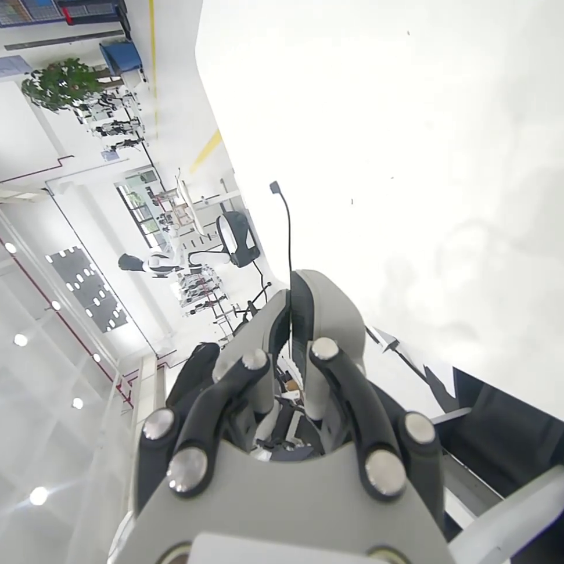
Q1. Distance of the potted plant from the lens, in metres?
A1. 3.96 m.

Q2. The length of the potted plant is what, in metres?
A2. 1.05 m.

